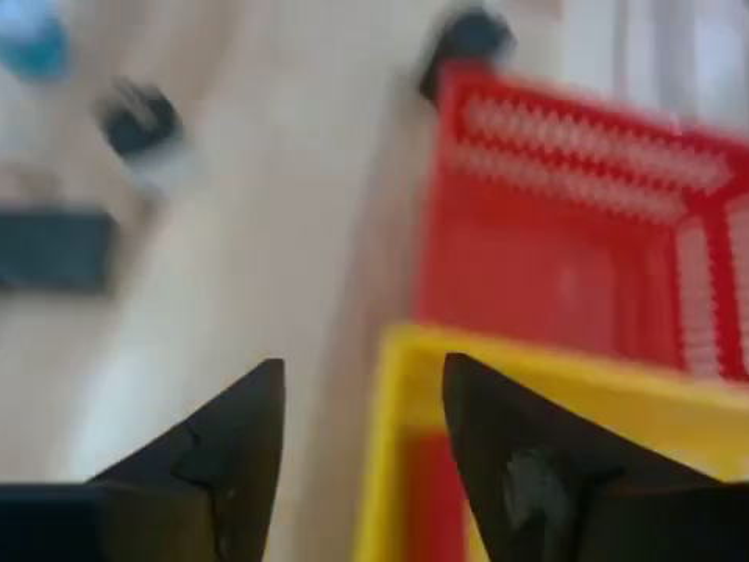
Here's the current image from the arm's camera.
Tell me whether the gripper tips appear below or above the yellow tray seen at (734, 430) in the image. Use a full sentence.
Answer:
The gripper tips appear above the yellow tray seen at (734, 430) in the image.
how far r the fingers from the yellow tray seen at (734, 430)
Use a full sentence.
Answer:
The gap between the jaw tips and the yellow tray seen at (734, 430) is about 15.6 cm.
